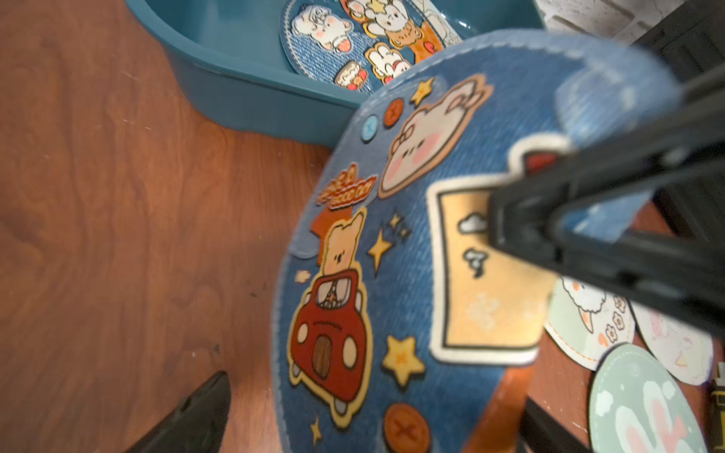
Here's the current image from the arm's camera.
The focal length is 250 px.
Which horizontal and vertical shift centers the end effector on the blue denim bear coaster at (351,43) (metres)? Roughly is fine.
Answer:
0.01 m left; 0.13 m up.
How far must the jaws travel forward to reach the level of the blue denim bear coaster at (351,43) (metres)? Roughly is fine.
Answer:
0.24 m.
